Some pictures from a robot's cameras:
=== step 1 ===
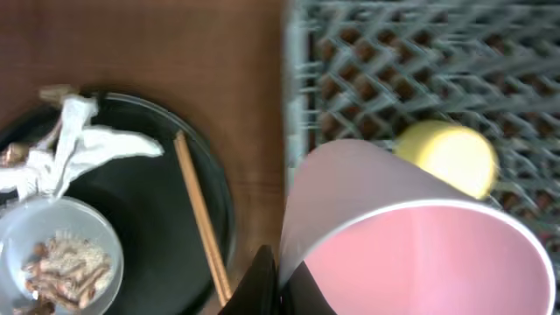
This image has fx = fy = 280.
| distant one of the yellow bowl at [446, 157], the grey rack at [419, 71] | The grey rack |
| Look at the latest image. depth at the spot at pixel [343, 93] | 16.1 inches |
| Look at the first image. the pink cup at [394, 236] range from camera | 5.6 inches |
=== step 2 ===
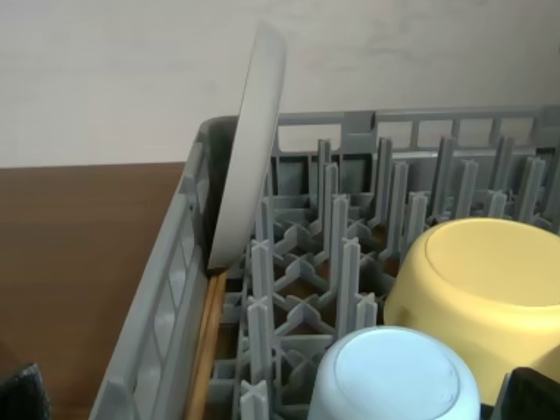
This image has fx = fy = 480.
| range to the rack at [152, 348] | 8.8 inches |
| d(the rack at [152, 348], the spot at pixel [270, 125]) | 6.0 inches |
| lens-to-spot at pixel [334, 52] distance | 22.0 inches |
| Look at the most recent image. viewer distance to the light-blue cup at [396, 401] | 6.3 inches |
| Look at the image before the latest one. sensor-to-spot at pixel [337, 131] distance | 16.1 inches |
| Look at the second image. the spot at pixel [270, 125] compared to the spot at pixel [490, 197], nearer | The spot at pixel [270, 125] |
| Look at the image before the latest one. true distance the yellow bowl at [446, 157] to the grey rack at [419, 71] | 5.9 inches |
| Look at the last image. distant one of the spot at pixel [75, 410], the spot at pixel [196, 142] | The spot at pixel [196, 142] |
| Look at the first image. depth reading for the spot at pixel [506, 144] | 16.4 inches |
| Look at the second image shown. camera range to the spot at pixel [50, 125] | 23.7 inches |
